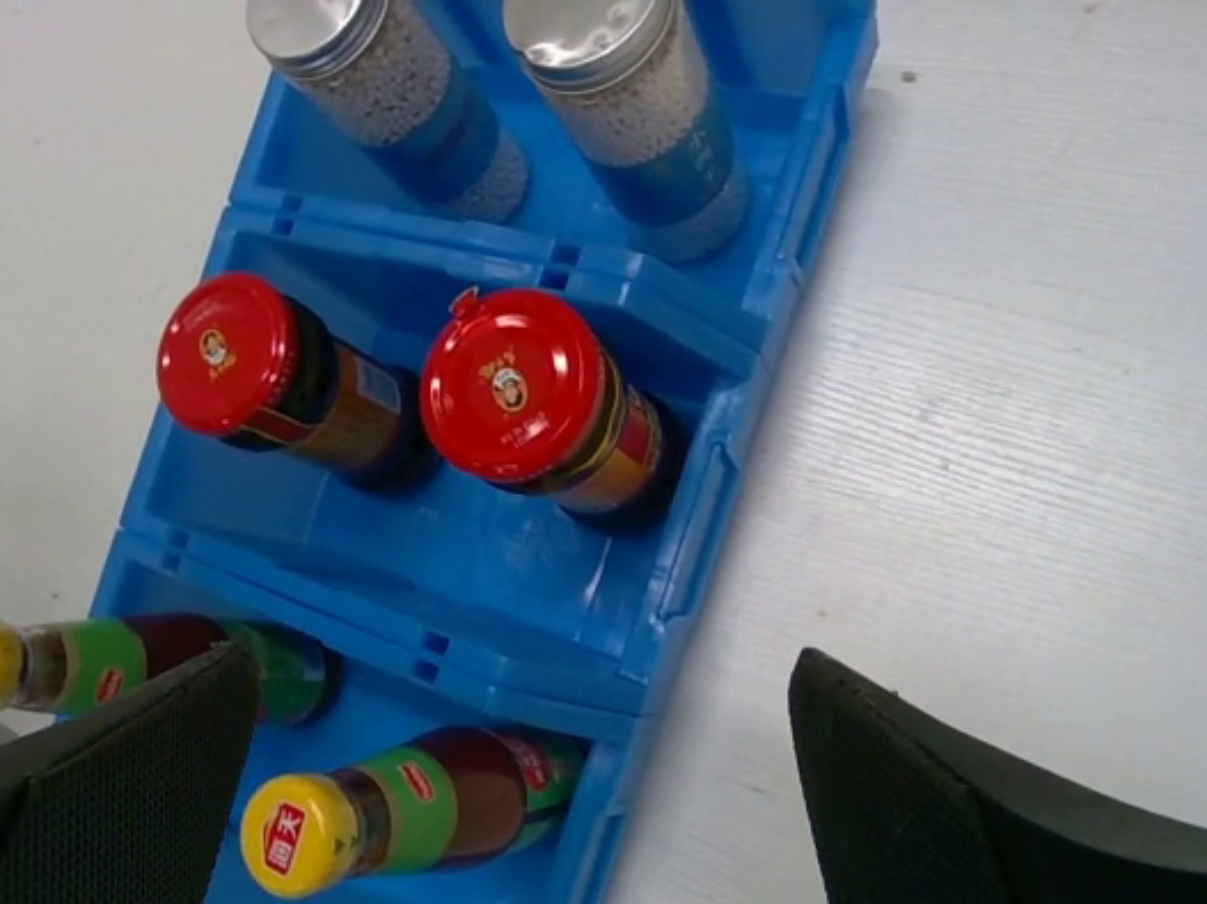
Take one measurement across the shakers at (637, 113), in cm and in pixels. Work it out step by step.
Actual size ≈ 5.6 cm
Endpoints: (573, 140), (712, 84)
Size in the image = sqrt((712 - 573)^2 + (140 - 84)^2) = 150 px
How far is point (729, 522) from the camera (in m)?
0.41
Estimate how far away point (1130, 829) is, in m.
0.07
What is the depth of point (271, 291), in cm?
34.8
